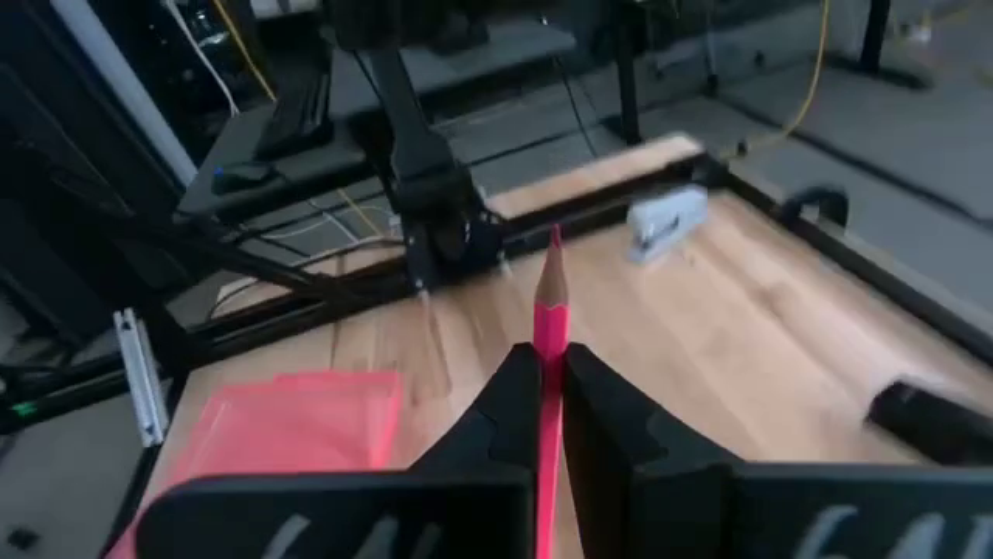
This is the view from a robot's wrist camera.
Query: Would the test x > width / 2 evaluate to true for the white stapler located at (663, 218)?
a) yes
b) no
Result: a
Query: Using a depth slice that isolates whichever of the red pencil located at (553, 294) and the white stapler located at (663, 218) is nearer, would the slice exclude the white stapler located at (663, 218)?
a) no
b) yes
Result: b
